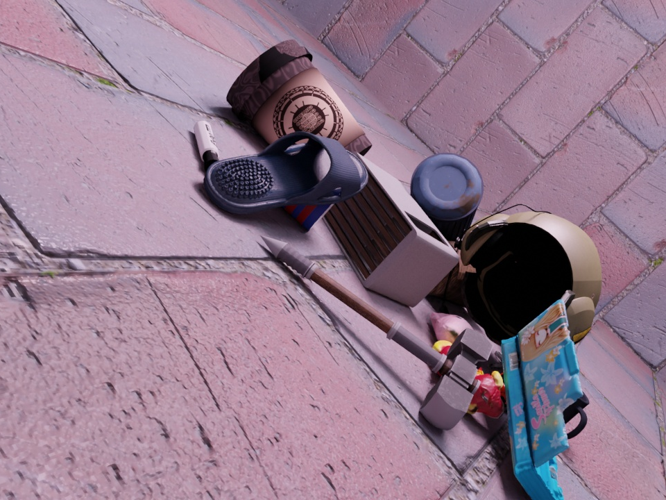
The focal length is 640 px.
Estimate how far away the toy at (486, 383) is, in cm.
87.1
